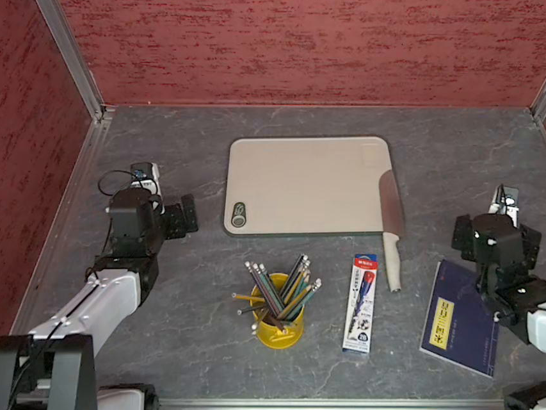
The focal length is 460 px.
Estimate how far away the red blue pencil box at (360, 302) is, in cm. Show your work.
Actual size ≈ 19.1 cm
Endpoints: (355, 352), (366, 253)
Apparent size = √((366 − 355)² + (352 − 253)²) = 100 px
Distance from the camera = focal length × actual size ÷ apparent size = 460 × 19.1 ÷ 100 = 87.9 cm
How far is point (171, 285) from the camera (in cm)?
92.5
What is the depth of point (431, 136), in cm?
118.3
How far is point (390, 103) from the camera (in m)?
1.268
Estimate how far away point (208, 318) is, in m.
0.882
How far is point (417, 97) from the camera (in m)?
1.247
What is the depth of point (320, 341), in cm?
85.8
